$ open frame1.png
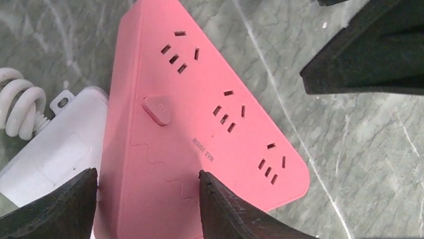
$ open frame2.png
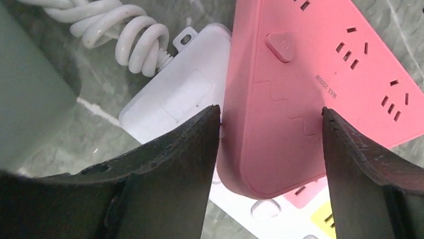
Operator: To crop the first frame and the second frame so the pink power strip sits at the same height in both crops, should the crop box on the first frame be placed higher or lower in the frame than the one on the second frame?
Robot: lower
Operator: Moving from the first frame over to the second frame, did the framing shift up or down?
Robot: down
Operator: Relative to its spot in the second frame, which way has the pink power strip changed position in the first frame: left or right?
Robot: left
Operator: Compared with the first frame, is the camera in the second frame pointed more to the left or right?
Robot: left
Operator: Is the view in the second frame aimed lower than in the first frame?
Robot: yes
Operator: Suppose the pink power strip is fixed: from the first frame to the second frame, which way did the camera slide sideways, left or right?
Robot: left
